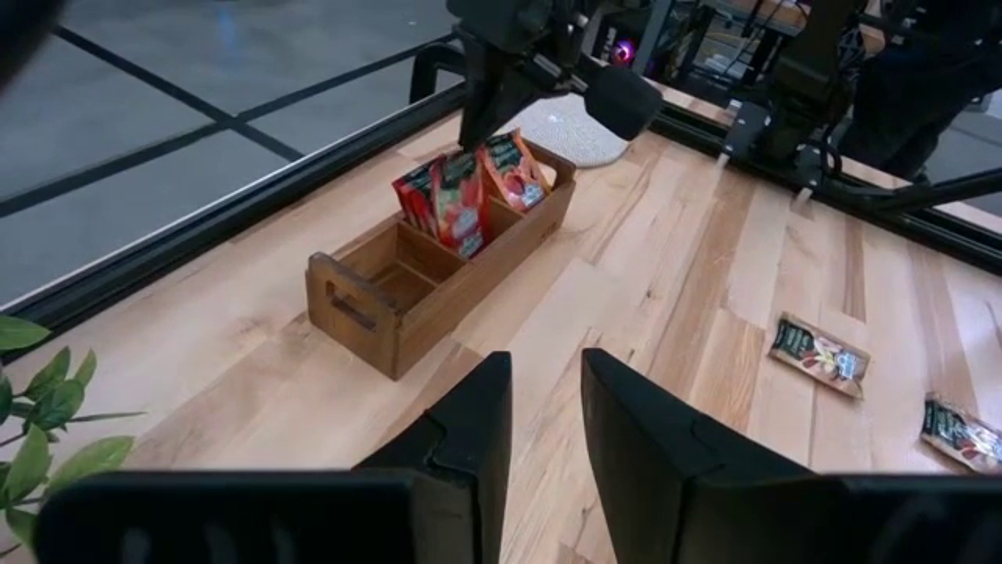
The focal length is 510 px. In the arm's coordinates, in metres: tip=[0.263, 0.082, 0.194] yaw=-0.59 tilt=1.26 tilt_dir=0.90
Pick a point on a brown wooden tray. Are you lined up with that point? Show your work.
Brown wooden tray: at (384, 320)
Spot straight below the gripper: below the picture
Gap right in the picture ≈ -0.053 m
Gap up in the picture ≈ 0.149 m
Picture right, in the arm's axes = (cos(yaw), sin(yaw)) = (cos(-0.59), sin(-0.59)) = (0.831, -0.556)
Picture up, in the arm's axes = (-sin(yaw), cos(yaw)) = (0.556, 0.831)
Move = gap right × picture right + gap up × picture up = -0.053 × (0.831, -0.556) + 0.149 × (0.556, 0.831) = (0.039, 0.153) m
New position = tip + move = (0.263, 0.082) + (0.039, 0.153) = (0.302, 0.235) m
Distance to move = √(0.039² + 0.153²) = 0.158 m
Lined up (within 0.02 m)? 0.158 ≥ 0.02, so no
